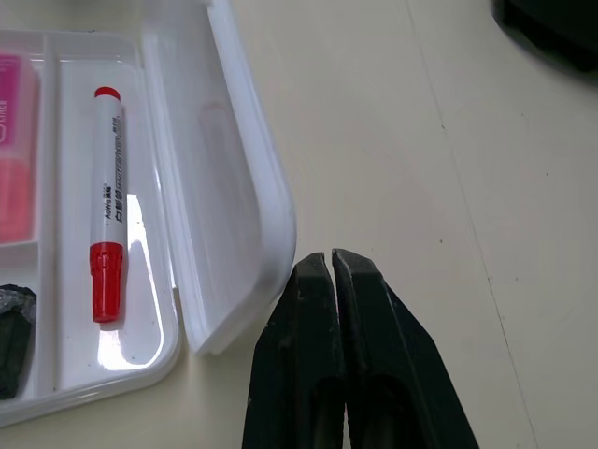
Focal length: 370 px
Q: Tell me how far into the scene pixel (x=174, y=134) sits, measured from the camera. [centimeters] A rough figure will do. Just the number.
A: 18
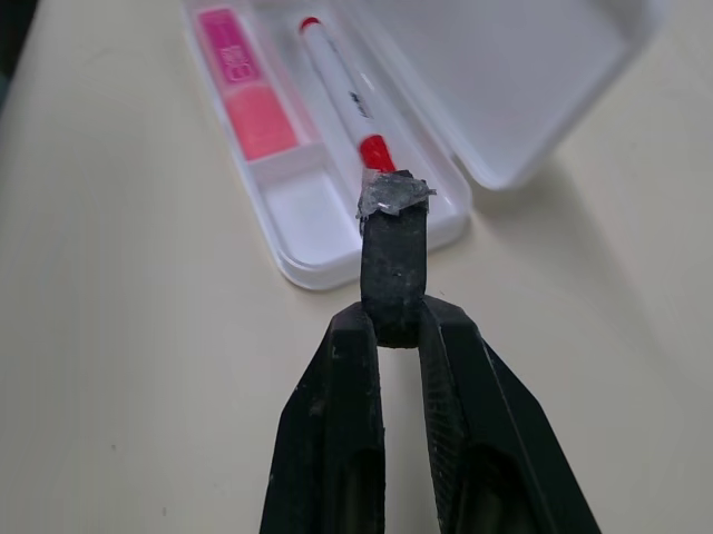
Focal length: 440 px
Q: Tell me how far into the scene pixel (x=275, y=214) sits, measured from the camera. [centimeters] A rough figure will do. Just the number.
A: 20
